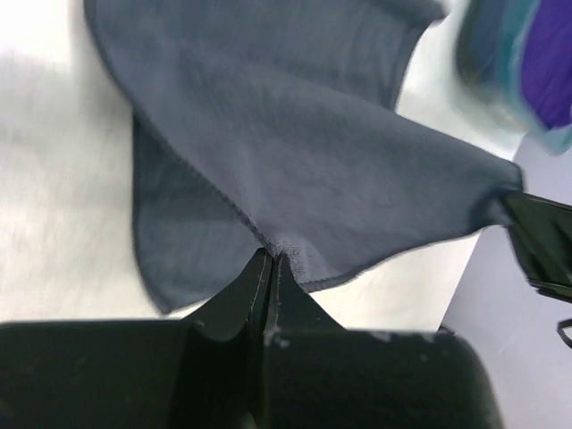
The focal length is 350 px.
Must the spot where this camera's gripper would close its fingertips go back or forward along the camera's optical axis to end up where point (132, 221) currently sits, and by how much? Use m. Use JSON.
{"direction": "forward", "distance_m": 0.117}

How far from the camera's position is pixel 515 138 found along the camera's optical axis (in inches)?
25.63

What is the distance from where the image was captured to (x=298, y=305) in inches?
3.44

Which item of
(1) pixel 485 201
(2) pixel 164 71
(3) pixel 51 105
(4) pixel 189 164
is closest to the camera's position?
(3) pixel 51 105

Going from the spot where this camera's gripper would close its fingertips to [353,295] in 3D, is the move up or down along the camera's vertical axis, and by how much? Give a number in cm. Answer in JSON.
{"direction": "down", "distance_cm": 9.2}

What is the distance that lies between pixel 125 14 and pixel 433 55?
0.352 m

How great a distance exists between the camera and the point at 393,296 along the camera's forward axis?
574mm

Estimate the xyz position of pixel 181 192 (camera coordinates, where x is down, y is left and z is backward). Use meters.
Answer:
(-0.021, 0.081, -0.278)

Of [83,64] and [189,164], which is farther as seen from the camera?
[189,164]

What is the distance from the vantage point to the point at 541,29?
0.464 metres

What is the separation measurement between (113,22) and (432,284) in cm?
63.3

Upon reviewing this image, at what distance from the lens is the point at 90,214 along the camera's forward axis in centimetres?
24.7

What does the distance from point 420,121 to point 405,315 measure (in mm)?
355

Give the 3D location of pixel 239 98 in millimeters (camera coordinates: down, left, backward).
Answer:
(-92, 34, -270)

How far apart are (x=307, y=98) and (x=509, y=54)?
0.793ft

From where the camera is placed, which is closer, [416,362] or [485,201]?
[416,362]

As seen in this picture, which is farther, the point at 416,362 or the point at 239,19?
the point at 239,19

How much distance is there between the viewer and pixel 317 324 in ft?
0.248

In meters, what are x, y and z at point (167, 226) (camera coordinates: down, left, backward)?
(0.006, 0.094, -0.284)

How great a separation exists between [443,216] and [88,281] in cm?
28.9

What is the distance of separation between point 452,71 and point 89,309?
49.0cm

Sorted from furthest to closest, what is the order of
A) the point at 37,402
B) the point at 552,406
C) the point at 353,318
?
1. the point at 552,406
2. the point at 353,318
3. the point at 37,402

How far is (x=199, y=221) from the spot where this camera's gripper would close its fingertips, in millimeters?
165

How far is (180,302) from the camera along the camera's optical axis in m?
0.317

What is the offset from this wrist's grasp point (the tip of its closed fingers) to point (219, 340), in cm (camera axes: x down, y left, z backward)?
(-0.3, 0.2, 10.9)

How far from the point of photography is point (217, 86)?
0.259m

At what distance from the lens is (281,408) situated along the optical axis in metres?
0.029
